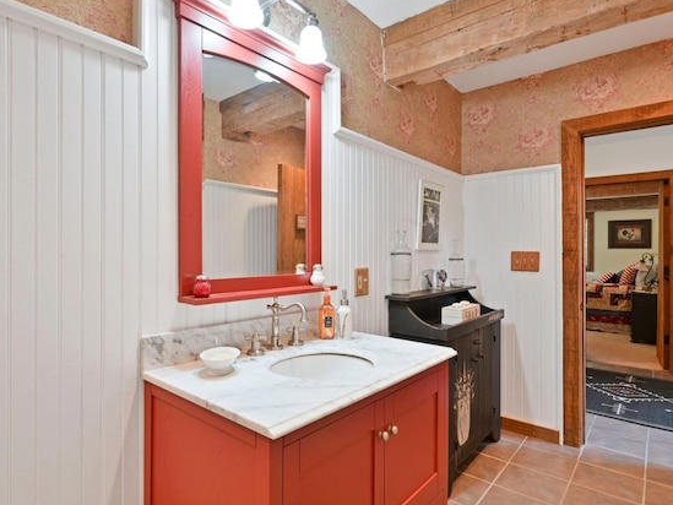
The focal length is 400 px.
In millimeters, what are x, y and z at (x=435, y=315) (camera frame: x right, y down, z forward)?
(639, 407, 2533)

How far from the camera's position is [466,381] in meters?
2.17

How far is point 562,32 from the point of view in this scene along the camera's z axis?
1807mm

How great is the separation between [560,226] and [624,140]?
242cm

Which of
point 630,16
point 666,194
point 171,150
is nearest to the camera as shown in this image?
point 171,150

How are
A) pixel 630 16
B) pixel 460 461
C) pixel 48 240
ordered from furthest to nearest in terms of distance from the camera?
pixel 460 461, pixel 630 16, pixel 48 240

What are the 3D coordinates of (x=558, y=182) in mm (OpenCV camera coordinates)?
(1433, -453, 2555)

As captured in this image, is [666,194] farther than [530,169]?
Yes

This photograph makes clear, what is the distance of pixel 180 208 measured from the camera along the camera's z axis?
1.33 metres

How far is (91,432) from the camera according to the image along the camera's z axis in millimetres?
1144

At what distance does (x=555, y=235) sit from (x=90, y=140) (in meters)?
2.57

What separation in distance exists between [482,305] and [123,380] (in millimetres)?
2287

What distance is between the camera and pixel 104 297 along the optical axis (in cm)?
117

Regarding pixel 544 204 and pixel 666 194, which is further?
pixel 666 194

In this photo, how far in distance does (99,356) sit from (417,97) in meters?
2.25

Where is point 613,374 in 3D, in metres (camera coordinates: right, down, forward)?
(2.75, 1.21, 3.88)

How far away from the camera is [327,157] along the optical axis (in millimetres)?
1851

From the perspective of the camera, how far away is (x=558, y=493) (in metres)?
1.97

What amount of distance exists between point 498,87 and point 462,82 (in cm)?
27

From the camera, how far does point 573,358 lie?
2.51 metres

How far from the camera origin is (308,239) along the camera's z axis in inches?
68.8

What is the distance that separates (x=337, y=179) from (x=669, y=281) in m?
3.87

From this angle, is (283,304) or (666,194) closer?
(283,304)
